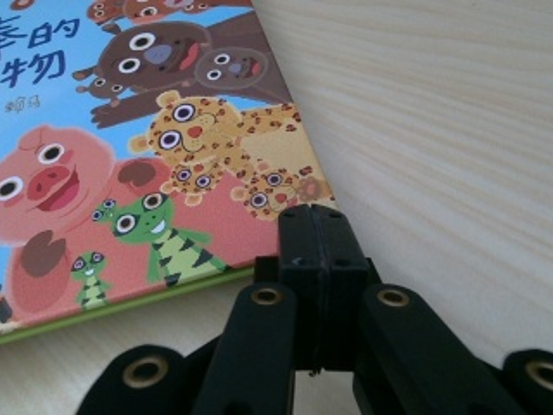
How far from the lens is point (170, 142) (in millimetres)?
146

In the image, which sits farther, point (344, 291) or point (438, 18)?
point (438, 18)

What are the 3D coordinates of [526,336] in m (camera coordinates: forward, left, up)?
(0.116, -0.077, -0.040)

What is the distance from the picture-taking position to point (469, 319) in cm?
12.0

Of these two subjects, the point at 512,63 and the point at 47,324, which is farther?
the point at 512,63

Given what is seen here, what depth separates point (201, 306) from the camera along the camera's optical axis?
0.13m

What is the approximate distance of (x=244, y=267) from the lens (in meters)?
0.10

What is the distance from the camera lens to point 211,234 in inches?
4.35

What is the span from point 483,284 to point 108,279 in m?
0.12

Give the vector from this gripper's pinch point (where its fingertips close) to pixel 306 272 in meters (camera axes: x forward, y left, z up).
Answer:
(-0.039, 0.001, -0.006)

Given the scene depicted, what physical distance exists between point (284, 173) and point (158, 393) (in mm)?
88

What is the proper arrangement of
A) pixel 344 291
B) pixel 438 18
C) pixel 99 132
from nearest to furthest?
pixel 344 291 → pixel 99 132 → pixel 438 18

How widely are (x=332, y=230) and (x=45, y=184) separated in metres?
0.11

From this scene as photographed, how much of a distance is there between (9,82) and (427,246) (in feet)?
0.66

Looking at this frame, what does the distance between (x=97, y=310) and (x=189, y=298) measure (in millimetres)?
40

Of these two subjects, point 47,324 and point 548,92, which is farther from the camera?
point 548,92

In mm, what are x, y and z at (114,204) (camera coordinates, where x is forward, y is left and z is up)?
(125, 54, 1)

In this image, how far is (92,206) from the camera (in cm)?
12.5

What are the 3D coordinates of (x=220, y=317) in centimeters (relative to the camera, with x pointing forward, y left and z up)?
(12.4, 1.9, -3.6)

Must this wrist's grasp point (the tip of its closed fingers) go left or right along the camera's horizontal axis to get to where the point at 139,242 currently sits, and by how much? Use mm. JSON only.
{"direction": "left", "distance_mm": 48}

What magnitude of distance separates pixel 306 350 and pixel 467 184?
0.10 m

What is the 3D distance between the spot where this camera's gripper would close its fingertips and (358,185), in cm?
4.9

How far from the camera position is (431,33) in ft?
0.63

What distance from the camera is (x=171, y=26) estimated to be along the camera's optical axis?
7.51 inches

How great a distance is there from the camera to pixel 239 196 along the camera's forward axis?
0.399ft

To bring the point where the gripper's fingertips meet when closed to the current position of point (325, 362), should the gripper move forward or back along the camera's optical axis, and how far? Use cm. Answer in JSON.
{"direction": "back", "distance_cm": 3.5}

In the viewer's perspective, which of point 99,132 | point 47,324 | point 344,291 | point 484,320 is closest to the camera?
point 344,291
